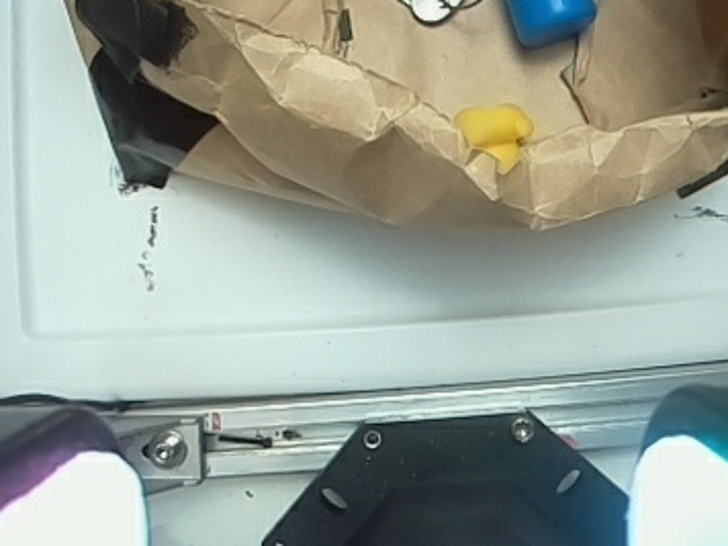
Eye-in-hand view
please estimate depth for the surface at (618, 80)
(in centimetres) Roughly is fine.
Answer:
28
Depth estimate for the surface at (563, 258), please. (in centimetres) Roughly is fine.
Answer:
29
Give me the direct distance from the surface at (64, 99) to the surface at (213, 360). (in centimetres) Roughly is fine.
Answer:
13
